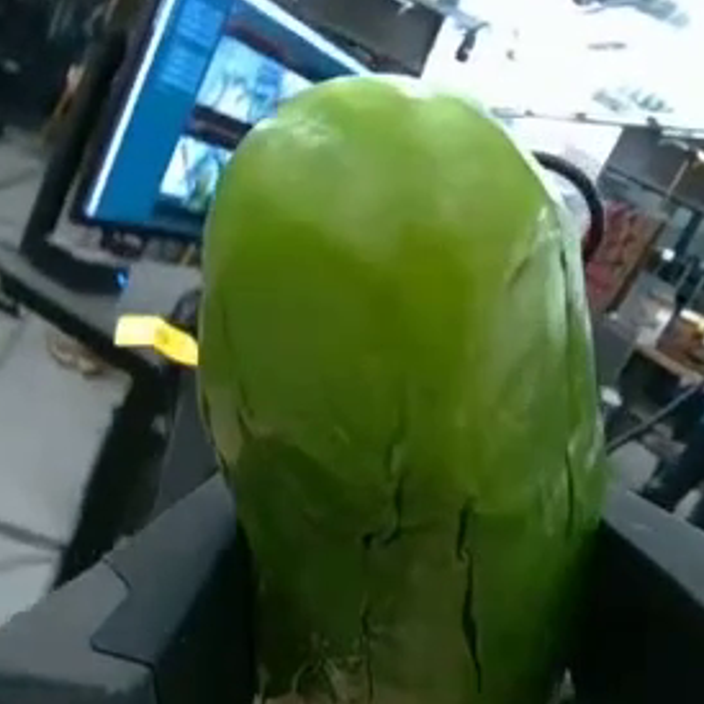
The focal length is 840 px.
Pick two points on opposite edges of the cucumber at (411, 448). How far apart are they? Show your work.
Actual size ≈ 3.7 cm
Edges: (225, 469), (600, 428)
Size in the image = √((600 - 225)² + (469 - 428)²) = 377 px
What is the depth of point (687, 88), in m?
4.367
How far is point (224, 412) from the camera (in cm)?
7.9
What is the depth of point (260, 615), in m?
0.086
